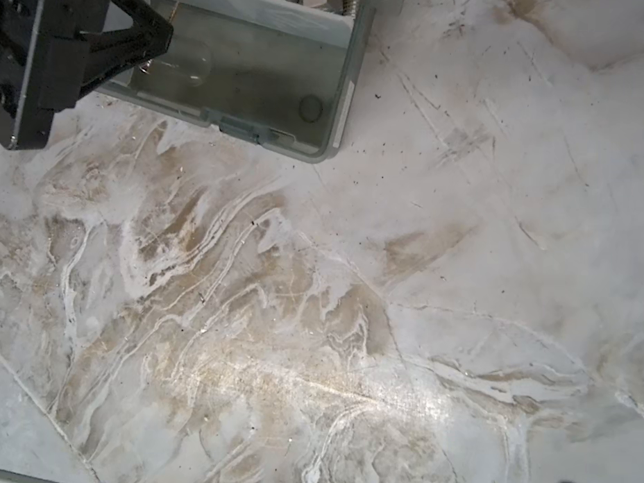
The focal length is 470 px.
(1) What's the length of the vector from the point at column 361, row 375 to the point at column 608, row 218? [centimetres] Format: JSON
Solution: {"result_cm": 16.9}
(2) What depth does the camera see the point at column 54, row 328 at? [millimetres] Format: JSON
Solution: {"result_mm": 353}
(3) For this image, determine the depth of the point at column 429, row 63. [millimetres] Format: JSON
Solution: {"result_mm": 273}
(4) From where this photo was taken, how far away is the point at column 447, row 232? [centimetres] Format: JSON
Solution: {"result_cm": 27.9}
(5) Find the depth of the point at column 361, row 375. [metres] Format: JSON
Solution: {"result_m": 0.299}
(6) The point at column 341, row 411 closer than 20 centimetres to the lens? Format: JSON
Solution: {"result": false}
